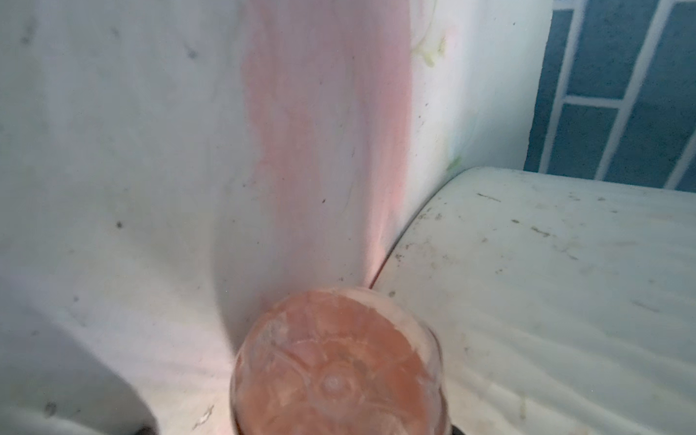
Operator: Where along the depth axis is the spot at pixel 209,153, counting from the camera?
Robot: about 7.7 cm
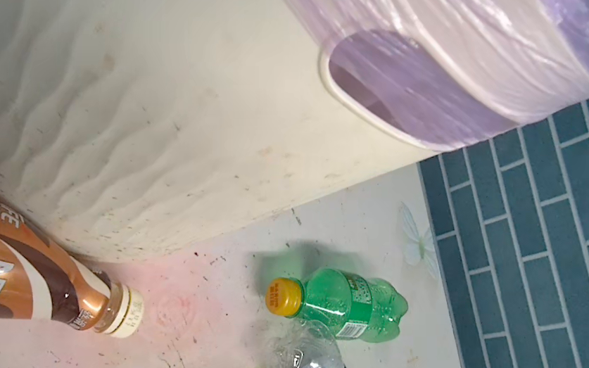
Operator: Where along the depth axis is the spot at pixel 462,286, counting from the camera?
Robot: about 72.1 cm
